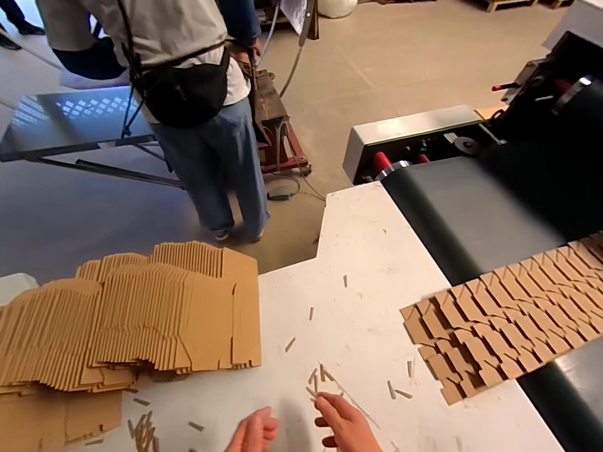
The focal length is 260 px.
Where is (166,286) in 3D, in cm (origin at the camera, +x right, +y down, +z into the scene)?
(-24.8, 11.0, 47.5)

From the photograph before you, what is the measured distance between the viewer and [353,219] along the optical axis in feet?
2.54

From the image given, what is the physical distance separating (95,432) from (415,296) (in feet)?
2.34

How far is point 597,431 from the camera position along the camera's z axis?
0.53m

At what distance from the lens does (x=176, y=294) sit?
1.542 feet

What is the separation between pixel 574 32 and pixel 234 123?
1.16 metres

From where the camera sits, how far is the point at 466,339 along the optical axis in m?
0.58

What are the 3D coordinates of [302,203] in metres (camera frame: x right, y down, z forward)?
(0.008, -0.157, 1.774)

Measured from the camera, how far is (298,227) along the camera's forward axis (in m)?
1.68

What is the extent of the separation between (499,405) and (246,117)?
1.07m

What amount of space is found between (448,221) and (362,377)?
0.57m

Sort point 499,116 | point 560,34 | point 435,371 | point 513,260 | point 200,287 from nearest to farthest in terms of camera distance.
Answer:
point 200,287
point 435,371
point 513,260
point 560,34
point 499,116

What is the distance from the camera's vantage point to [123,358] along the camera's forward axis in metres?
0.41

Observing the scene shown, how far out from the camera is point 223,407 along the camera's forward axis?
0.52 meters

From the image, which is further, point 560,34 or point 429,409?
point 560,34

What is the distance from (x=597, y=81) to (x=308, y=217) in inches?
52.53

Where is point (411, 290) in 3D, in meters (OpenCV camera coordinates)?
(0.282, 0.165, 0.667)

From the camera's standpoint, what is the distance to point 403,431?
1.666ft

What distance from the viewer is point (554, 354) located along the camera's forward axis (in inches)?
21.93

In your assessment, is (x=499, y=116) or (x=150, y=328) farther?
(x=499, y=116)

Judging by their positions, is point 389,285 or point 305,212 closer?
point 389,285

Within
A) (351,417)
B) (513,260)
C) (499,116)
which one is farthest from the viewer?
(499,116)

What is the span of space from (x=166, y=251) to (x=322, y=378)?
0.44m
